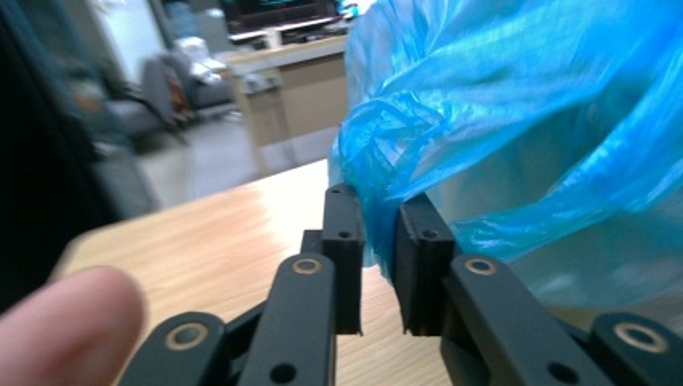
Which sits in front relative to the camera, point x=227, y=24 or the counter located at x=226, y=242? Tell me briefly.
Closer: the counter located at x=226, y=242
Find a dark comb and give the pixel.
I can't spot any dark comb.
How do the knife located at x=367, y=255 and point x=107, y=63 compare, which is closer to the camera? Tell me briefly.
I can't see the knife here.
